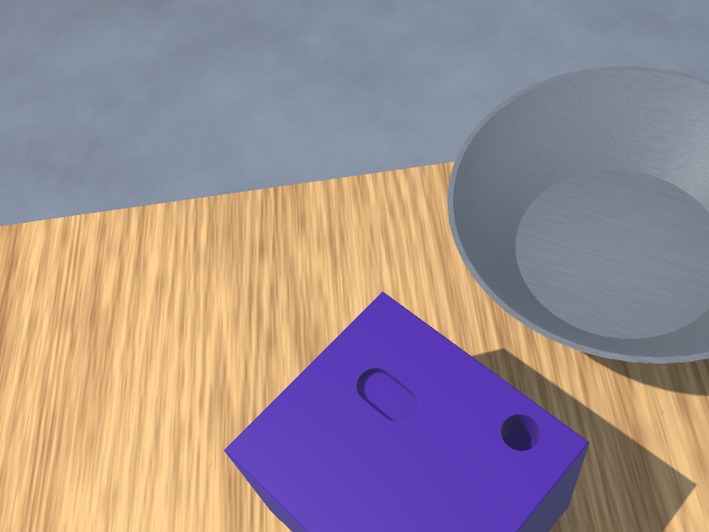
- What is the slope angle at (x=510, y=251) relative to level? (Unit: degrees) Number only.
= 51
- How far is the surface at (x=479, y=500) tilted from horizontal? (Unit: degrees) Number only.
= 0
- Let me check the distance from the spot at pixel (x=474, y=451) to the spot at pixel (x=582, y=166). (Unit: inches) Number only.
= 7
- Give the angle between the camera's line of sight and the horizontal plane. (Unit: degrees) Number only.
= 56
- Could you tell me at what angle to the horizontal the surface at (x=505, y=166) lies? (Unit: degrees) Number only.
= 53
